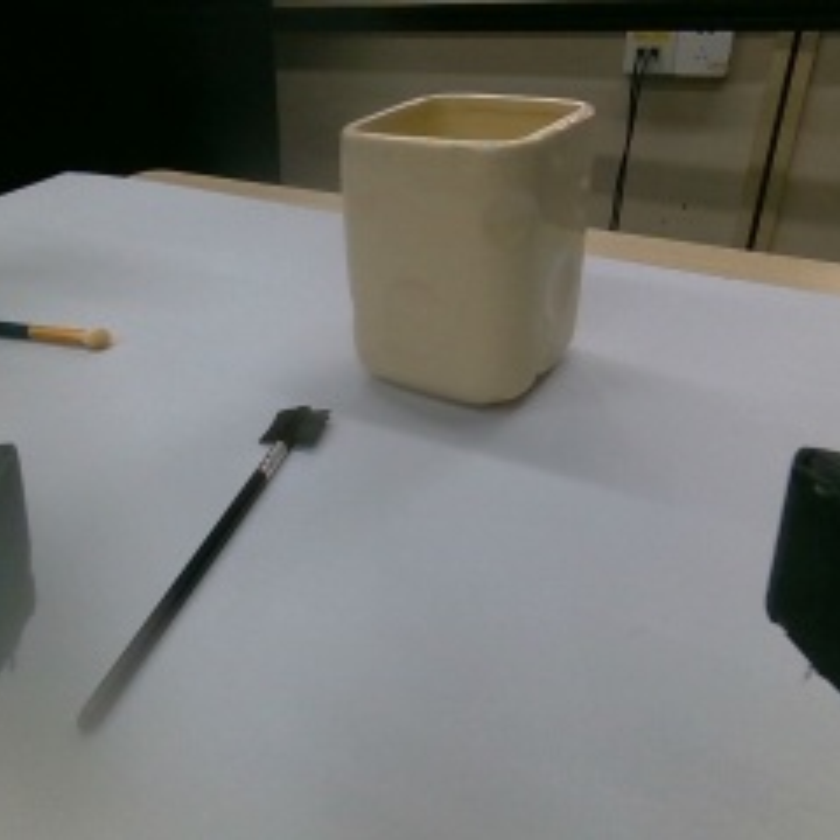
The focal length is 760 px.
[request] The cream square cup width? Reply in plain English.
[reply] Just about 97 mm.
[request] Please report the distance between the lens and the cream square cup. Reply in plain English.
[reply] It's 264 mm away.
